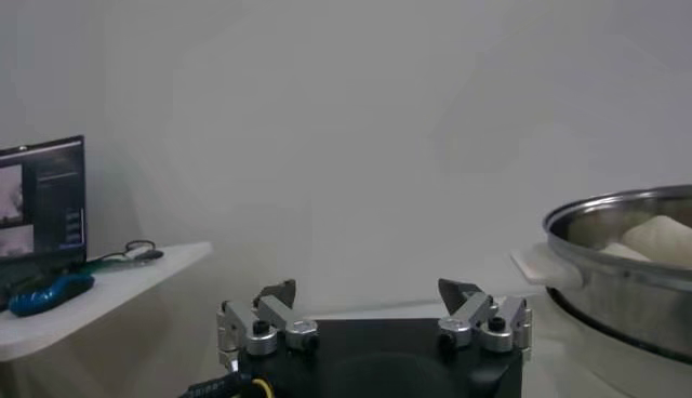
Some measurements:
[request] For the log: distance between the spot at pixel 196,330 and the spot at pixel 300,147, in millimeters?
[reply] ~502 mm
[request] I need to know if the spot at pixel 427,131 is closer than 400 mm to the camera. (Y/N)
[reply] N
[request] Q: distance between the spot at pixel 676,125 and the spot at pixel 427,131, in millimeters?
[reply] I'd say 422 mm.
